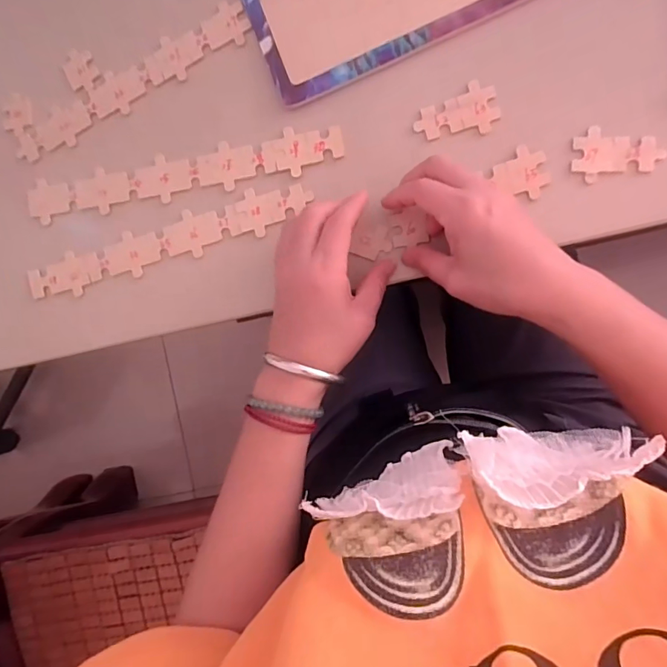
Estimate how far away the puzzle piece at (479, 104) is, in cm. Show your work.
Opposite edges: (478, 81), (478, 132)
True span ≈ 3.7 cm
Apparent span = 132 − 81 = 51 px
Focal length ≈ 470 px
Distance = focal length × true span ÷ apparent span = 470 × 3.7 ÷ 51 = 34.1 cm
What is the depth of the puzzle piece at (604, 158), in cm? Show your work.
Opposite edges: (572, 147), (631, 147)
True span ≈ 4.2 cm
Apparent span = 631 − 572 = 59 px
Distance = focal length × true span ÷ apparent span = 470 × 4.2 ÷ 59 = 33.5 cm
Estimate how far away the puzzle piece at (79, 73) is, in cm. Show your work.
Opposite edges: (72, 50), (91, 90)
True span ≈ 3.7 cm
Apparent span = √((91 − 72)² + (90 − 50)²) = 44 px
Distance = focal length × true span ÷ apparent span = 470 × 3.7 ÷ 44 = 39.5 cm
